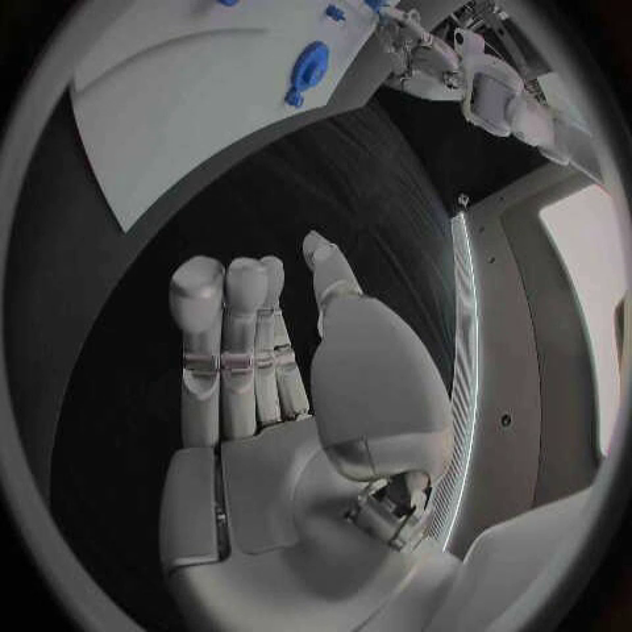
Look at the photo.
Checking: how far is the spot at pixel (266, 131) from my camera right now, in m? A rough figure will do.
0.20 m.
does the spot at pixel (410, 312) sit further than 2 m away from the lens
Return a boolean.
False
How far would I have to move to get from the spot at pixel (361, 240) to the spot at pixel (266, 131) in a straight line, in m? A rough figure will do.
0.72 m.
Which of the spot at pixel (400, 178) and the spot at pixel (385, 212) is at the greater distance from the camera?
The spot at pixel (400, 178).
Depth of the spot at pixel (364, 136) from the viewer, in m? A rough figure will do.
1.12 m.
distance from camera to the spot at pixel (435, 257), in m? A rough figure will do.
1.35 m.
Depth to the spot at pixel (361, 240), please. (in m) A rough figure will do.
0.84 m.
